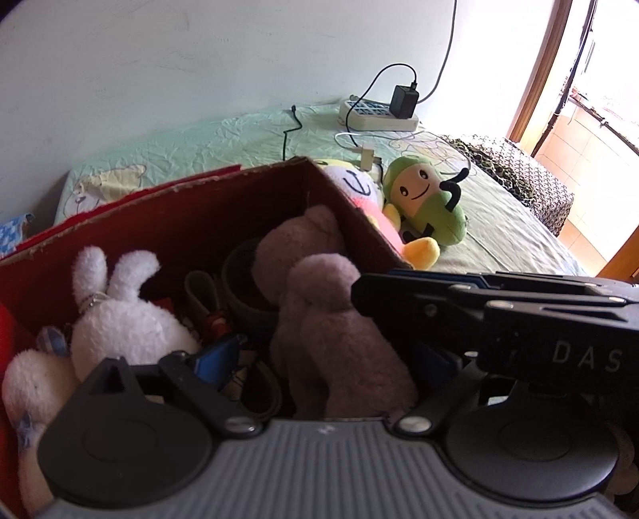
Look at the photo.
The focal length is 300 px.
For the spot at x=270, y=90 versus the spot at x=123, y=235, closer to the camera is the spot at x=123, y=235.
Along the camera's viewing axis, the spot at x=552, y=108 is 107.4 cm out.
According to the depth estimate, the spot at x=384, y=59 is 59.7 cm from the camera.
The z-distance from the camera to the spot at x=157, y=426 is 5.2 cm.
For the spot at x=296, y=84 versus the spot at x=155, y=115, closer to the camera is the spot at x=155, y=115.
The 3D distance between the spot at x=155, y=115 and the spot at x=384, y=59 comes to 53.7 cm.
